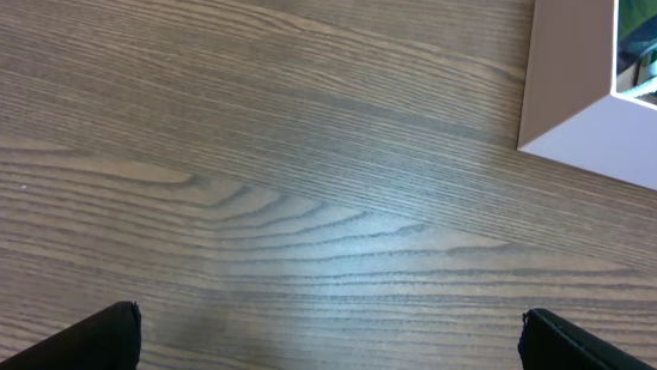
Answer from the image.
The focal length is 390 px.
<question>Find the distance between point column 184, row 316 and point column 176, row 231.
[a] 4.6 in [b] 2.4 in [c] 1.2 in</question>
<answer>b</answer>
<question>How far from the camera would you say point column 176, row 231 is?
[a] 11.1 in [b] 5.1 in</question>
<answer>a</answer>
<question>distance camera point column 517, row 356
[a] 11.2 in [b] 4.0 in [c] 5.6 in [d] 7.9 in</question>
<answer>a</answer>
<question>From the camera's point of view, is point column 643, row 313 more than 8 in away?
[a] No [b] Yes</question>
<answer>b</answer>
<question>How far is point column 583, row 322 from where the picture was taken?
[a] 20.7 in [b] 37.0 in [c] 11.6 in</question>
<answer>c</answer>
